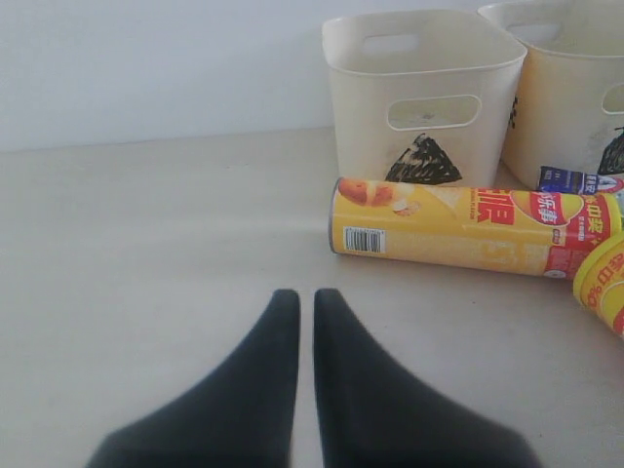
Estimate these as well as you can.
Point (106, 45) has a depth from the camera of 61.5 centimetres.
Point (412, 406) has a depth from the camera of 6.6 centimetres.
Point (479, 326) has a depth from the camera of 36.4 centimetres.
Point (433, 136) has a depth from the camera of 44.2 centimetres.
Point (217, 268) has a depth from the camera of 44.5 centimetres.
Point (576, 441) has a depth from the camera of 28.7 centimetres.
